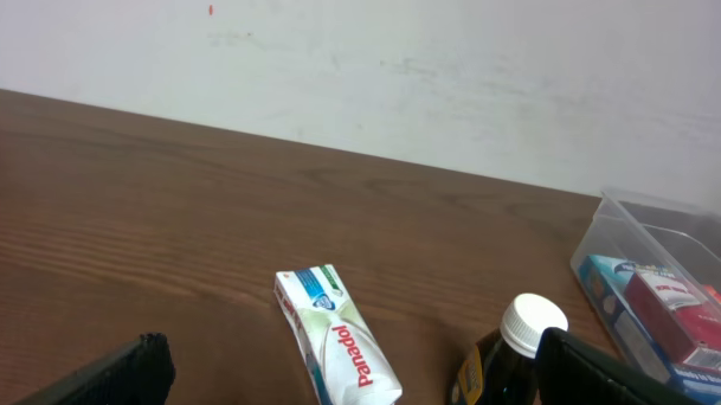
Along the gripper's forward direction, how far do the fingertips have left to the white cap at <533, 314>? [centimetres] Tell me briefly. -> Around 9.1 cm forward.
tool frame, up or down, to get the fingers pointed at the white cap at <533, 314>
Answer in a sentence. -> It's down.
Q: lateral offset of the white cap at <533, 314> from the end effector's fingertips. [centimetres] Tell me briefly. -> Just about 10.1 cm to the right.
